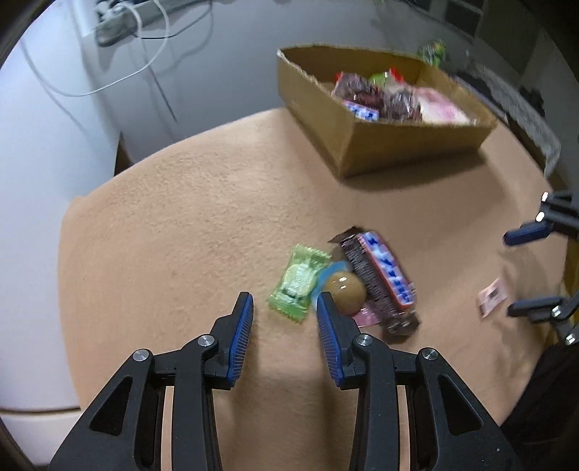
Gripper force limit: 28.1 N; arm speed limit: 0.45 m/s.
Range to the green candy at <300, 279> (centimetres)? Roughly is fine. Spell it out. Fourteen centimetres.
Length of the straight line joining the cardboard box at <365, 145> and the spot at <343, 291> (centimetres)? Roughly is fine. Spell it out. Ten centimetres.
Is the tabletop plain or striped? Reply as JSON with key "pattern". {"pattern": "plain"}
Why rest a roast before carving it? Resting lets the juices settle so the meat stays moist when cut.
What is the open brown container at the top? It is an open cardboard box with wrapped items inside.
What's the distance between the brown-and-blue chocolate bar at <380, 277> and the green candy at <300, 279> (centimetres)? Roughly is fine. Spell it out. Five centimetres.
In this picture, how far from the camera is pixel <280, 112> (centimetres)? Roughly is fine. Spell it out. Twenty-one centimetres.
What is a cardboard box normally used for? It is used to hold, store or carry things.
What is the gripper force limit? 28.1 N
